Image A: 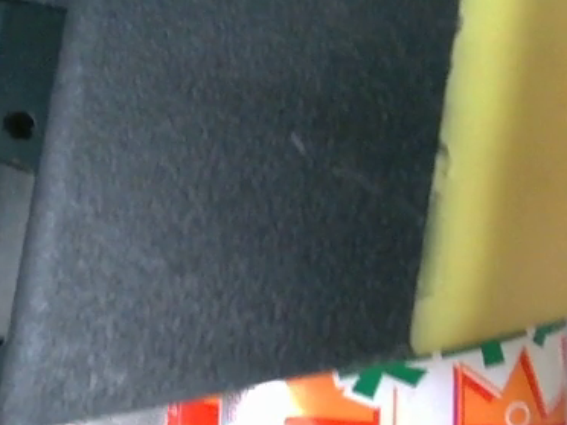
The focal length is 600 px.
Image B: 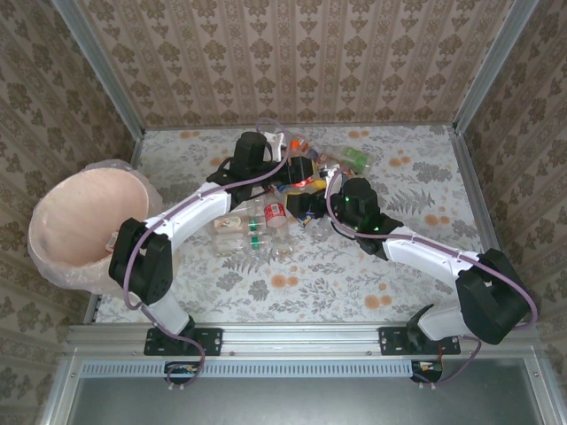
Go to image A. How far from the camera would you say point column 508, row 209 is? approx. 48 millimetres
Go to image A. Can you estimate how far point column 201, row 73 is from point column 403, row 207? approx. 19 millimetres
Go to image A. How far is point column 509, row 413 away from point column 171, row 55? approx. 48 millimetres
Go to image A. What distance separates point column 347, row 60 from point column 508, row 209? approx. 17 millimetres
